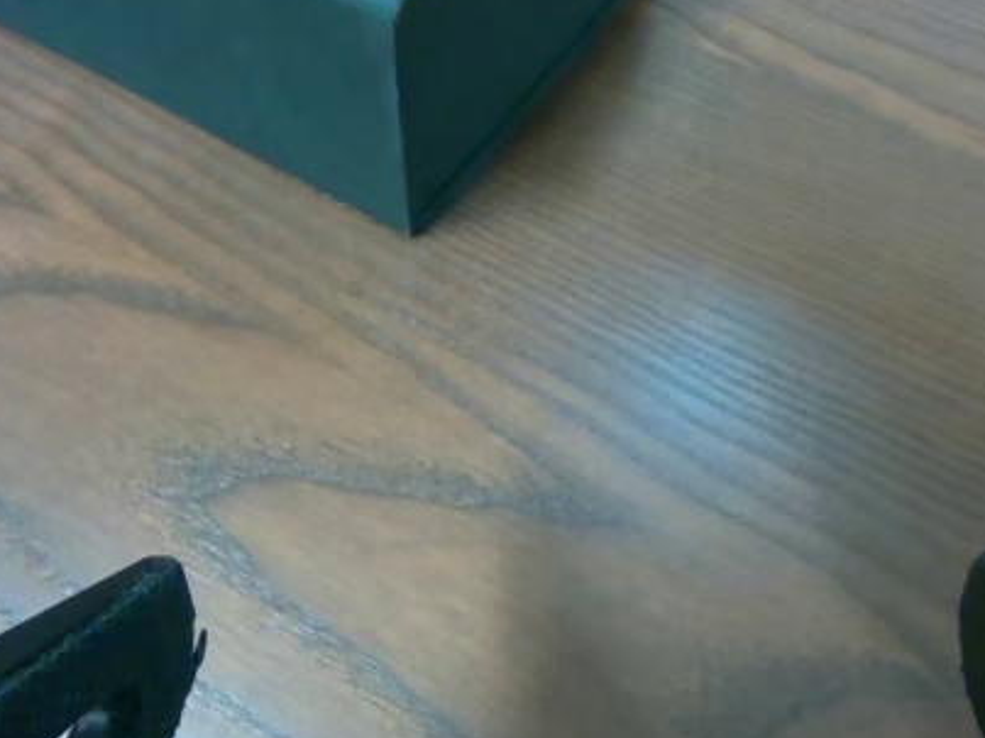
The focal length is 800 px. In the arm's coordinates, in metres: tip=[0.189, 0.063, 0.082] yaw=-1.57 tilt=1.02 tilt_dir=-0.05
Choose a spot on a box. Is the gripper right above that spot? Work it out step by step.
Box: pixel (353, 25)
Where the gripper would land: (528, 722)
Gap right in the picture ≈ -0.048 m
Gap up in the picture ≈ 0.133 m
Picture right, in the arm's axes = (cos(yaw), sin(yaw)) = (cos(-1.57), sin(-1.57)) = (0.001, -1.000)
Picture up, in the arm's axes = (-sin(yaw), cos(yaw)) = (1.000, 0.001)
Move = gap right × picture right + gap up × picture up = -0.048 × (0.001, -1.000) + 0.133 × (1.000, 0.001) = (0.133, 0.048) m
Target = tip + move = (0.189, 0.063) + (0.133, 0.048) = (0.322, 0.111) m
Distance to move = √(0.133² + 0.048²) = 0.141 m
Lined up (within 0.02 m)? 0.141 ≥ 0.02, so no
